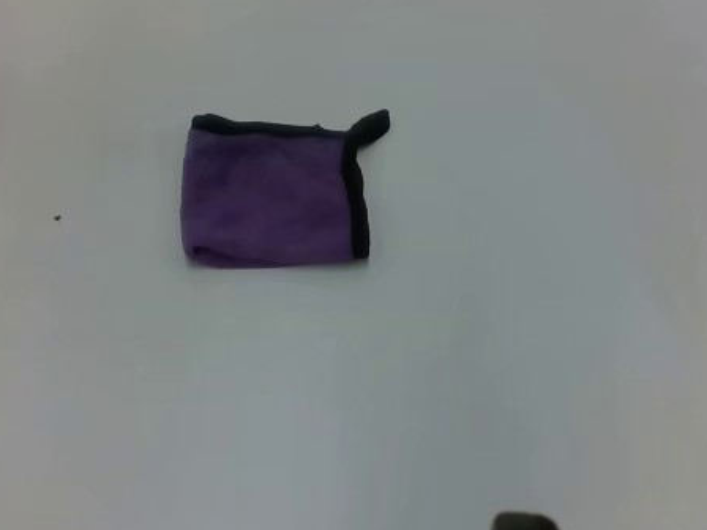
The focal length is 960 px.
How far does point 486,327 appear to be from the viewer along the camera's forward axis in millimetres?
558

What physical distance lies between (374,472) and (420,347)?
82mm

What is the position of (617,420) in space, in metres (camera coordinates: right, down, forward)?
(0.144, 0.085, 0.527)

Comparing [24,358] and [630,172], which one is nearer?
[24,358]

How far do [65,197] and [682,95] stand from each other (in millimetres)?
418

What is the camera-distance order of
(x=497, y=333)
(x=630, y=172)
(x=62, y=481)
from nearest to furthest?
(x=62, y=481)
(x=497, y=333)
(x=630, y=172)

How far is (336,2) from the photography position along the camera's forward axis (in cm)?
71.6

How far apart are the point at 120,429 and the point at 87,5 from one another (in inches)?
13.43

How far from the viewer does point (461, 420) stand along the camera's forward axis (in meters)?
0.522

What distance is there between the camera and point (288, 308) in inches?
22.00

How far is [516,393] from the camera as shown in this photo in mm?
534

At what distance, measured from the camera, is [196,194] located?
22.97 inches

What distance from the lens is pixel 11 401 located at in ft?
1.687

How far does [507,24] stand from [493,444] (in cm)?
33.6

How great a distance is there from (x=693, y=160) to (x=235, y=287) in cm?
31.2

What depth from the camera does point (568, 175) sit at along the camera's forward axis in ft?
2.065

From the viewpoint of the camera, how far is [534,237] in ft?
1.964

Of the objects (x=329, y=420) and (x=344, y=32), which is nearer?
(x=329, y=420)

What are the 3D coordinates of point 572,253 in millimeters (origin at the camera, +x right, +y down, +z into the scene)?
(133, -7, 593)

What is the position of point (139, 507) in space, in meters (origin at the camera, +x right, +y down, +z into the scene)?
(-0.109, 0.124, 0.483)

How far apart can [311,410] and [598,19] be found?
38.2 cm

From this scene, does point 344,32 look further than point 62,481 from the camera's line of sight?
Yes

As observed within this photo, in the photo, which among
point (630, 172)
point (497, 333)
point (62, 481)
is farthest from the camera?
point (630, 172)
